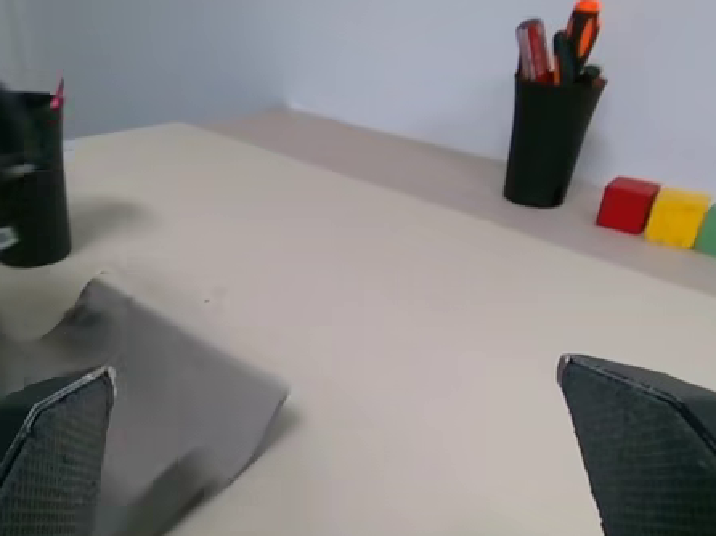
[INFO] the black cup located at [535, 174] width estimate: 6.4 centimetres
